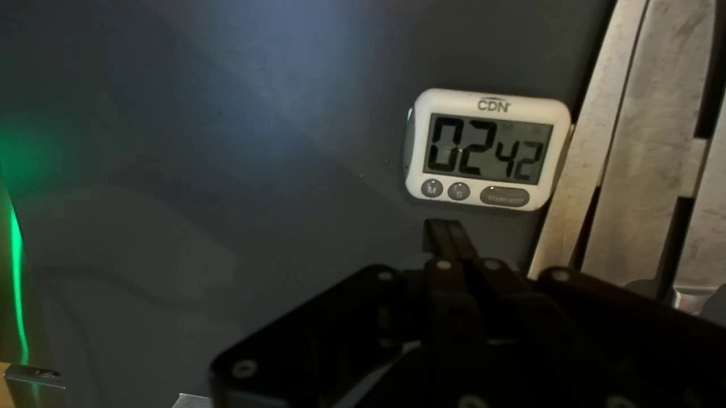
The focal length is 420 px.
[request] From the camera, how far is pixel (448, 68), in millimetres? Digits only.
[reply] 231
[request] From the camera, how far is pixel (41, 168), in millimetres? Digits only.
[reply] 294
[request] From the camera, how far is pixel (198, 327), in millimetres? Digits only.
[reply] 334
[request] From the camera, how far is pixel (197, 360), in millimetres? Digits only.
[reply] 349
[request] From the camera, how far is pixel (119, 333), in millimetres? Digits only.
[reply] 349
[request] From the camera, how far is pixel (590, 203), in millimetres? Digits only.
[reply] 243
